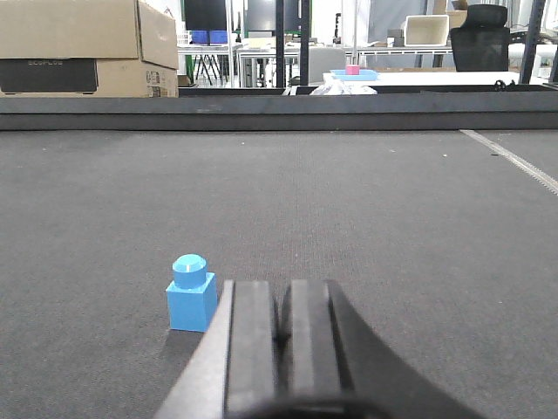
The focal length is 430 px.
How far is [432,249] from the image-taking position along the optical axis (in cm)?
47.9

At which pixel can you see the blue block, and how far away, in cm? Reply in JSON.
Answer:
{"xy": [193, 296], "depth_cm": 35.6}

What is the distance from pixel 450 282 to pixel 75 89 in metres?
1.110

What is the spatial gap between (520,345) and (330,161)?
50.2 cm

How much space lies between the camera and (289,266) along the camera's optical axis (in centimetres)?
45.1

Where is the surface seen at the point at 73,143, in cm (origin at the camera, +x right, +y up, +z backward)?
(-46.4, 11.8, -98.5)

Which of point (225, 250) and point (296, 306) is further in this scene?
point (225, 250)

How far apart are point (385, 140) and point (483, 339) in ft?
2.032

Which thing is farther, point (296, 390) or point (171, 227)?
point (171, 227)

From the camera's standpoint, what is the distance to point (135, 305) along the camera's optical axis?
0.399 meters

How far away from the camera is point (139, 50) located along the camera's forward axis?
1.149 metres

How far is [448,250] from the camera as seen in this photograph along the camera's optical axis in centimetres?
47.8

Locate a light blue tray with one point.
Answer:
(366, 76)

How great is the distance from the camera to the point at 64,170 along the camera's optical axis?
79.5 cm

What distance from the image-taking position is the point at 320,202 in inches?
24.16

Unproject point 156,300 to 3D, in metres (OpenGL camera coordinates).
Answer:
(-0.114, -0.098, -0.404)

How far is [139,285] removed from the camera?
0.431 meters

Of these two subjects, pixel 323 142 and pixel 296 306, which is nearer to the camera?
pixel 296 306

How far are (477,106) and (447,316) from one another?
0.755 meters
